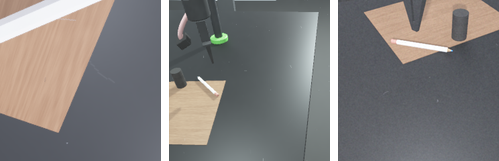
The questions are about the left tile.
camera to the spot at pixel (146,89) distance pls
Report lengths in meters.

0.171

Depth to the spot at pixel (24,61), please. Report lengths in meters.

0.164

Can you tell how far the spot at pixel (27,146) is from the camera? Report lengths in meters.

0.184

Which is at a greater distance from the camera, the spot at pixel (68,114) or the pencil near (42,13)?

spot at pixel (68,114)

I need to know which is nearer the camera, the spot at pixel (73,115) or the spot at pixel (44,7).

spot at pixel (44,7)

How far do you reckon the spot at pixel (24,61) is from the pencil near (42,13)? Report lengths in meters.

0.030

